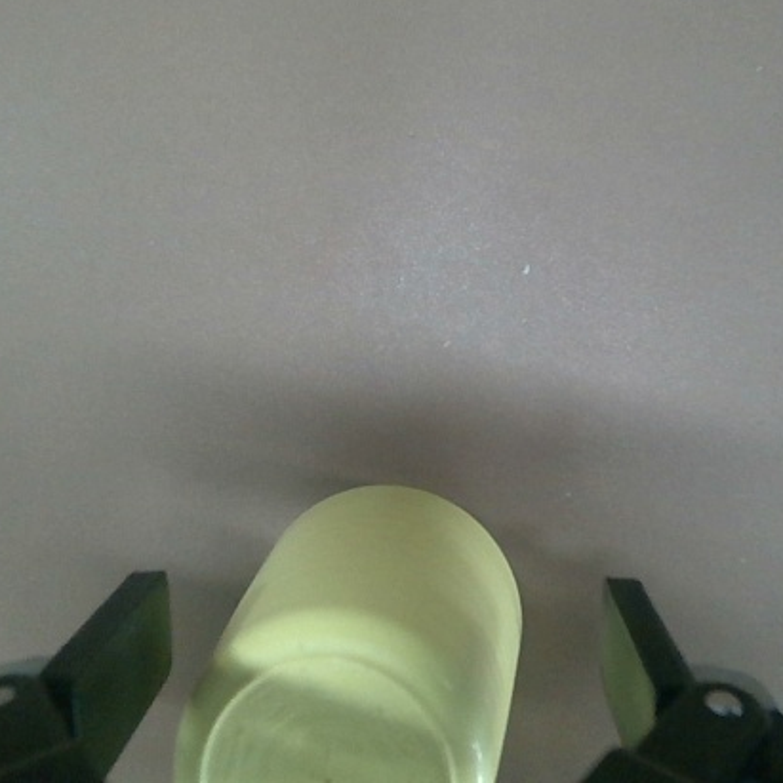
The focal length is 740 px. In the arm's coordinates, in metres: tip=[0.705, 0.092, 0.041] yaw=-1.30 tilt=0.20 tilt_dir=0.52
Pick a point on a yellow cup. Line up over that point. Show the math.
Yellow cup: pixel (361, 660)
Where the gripper would land: (392, 597)
Gap right in the image ≈ -0.001 m
Gap up in the image ≈ 0.001 m
Image right, in the arm's axes = (cos(yaw), sin(yaw)) = (cos(-1.30), sin(-1.30)) = (0.267, -0.964)
Image up, in the arm's axes = (-sin(yaw), cos(yaw)) = (0.964, 0.267)
Move = gap right × image right + gap up × image up = -0.001 × (0.267, -0.964) + 0.001 × (0.964, 0.267) = (0.001, 0.001) m
New position = tip + move = (0.705, 0.092) + (0.001, 0.001) = (0.706, 0.093) m
Length of the move = √(0.001² + 0.001²) = 0.001 m
Lined up to begin with (within 0.02 m)? 0.001 < 0.02, so yes
